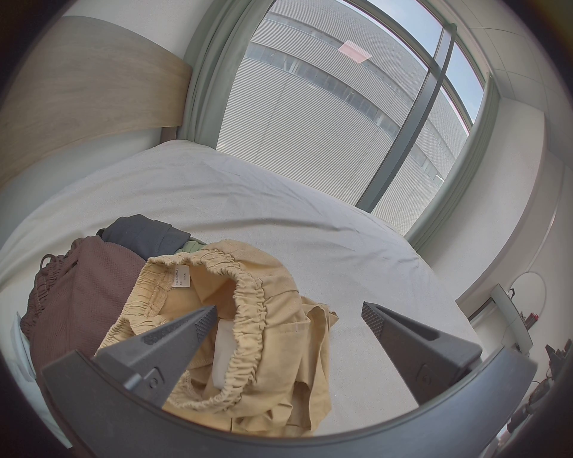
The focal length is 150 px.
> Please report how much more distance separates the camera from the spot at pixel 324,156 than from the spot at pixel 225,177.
I'd say 54.4 cm.
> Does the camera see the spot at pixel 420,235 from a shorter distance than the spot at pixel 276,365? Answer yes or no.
no
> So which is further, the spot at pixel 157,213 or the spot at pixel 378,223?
It's the spot at pixel 378,223.
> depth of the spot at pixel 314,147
Estimated at 108.0 cm.
